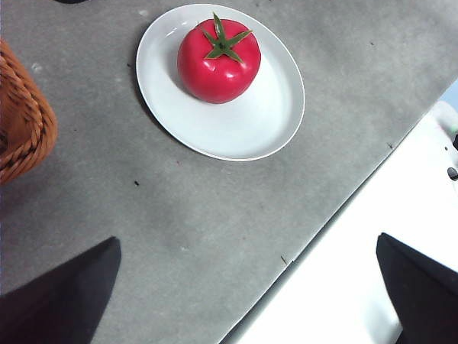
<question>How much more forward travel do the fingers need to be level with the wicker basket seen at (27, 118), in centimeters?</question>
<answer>I'd say 13.1 centimeters.</answer>
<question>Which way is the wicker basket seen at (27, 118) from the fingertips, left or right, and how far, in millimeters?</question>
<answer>It comes to 155 millimeters left.</answer>
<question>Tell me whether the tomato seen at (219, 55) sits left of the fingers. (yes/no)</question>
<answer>yes</answer>
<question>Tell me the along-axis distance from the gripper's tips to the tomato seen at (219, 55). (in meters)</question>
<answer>About 0.231 meters.</answer>
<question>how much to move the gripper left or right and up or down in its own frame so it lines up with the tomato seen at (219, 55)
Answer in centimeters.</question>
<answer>You'd move 2.9 centimeters left and 5.0 centimeters up.</answer>
